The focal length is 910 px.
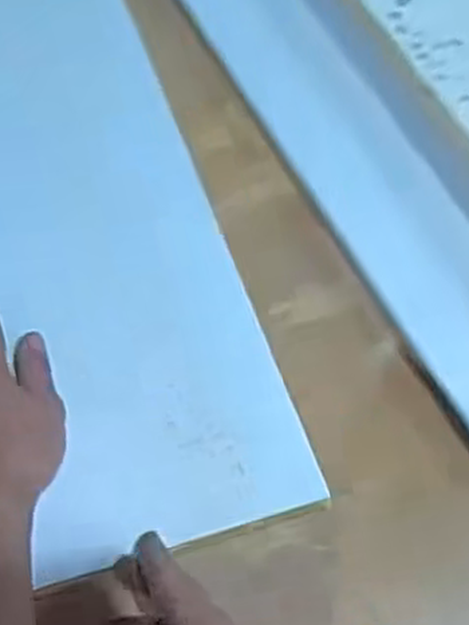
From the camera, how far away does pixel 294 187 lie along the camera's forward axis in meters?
0.71

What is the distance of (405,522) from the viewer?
569 mm

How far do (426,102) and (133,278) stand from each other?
0.26m

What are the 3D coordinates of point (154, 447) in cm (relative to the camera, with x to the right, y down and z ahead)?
(-5.1, 8.7, 58.0)

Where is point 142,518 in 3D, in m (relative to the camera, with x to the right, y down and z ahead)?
(-0.056, 0.126, 0.547)

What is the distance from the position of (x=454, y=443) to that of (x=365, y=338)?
3.87 inches

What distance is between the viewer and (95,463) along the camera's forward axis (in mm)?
567

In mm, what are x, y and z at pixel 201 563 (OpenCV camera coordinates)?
(-20, 152, 536)

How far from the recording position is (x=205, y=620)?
1.414 ft

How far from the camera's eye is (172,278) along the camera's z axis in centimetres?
64.4

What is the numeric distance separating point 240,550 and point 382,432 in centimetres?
12.7

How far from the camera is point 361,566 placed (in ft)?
1.81

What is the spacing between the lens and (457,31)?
79.7 centimetres

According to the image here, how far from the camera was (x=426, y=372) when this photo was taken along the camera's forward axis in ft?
2.03

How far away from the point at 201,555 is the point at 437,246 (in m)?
0.28

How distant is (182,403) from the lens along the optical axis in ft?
1.97
